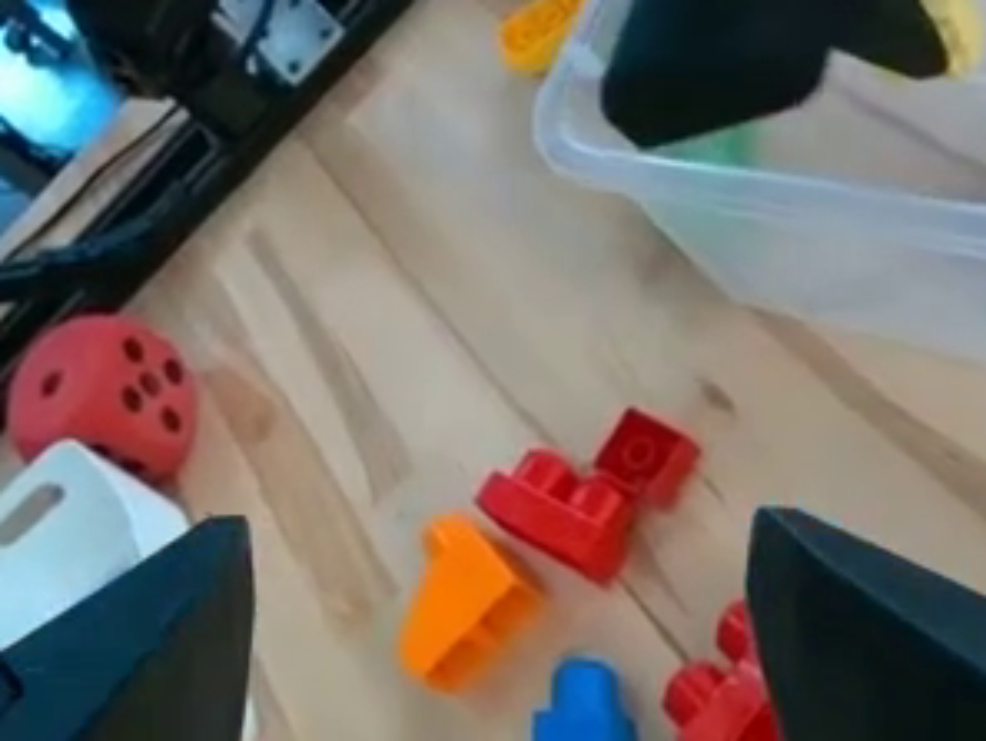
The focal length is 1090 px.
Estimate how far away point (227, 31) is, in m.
0.674
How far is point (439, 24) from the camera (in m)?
0.687
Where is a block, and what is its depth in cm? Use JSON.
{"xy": [479, 596], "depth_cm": 46.6}
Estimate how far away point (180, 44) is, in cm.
63.6
